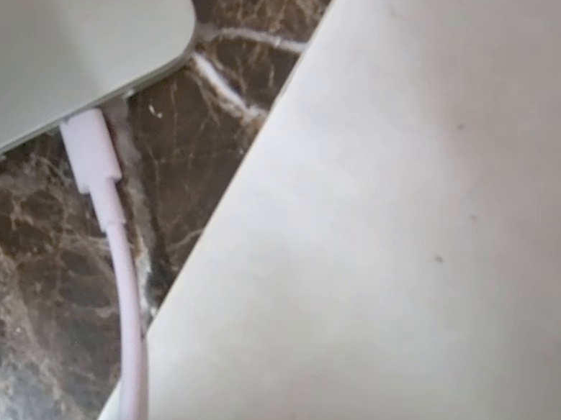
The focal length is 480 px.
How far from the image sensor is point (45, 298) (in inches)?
4.17

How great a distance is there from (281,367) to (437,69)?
0.064 metres

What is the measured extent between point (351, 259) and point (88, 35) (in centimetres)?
7.2

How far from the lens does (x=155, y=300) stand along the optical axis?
0.110m

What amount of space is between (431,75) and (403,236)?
3.1 centimetres

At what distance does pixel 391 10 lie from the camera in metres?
0.111

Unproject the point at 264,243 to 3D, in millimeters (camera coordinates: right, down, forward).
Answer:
(-4, 6, 101)

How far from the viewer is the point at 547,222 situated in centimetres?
11.1

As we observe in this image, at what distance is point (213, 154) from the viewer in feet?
0.377

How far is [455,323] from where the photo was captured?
106 millimetres

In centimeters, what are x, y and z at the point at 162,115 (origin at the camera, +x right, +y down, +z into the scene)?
(-2.9, -2.1, 11.4)

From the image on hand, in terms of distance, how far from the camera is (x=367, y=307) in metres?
0.104

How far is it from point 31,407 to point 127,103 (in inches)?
2.85

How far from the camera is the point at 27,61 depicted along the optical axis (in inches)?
3.88

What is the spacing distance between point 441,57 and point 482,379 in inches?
2.35

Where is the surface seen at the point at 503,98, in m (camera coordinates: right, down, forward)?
(0.042, -0.021, 0.113)

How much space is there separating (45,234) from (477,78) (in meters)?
0.099

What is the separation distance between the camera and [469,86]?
112mm
